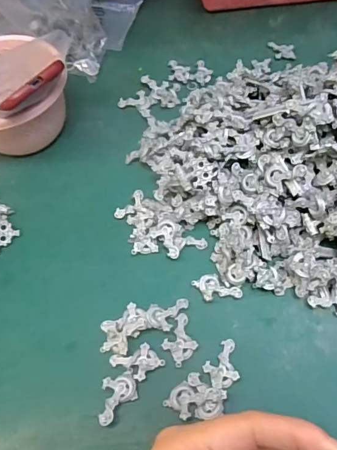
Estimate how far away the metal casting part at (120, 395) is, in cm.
39.0
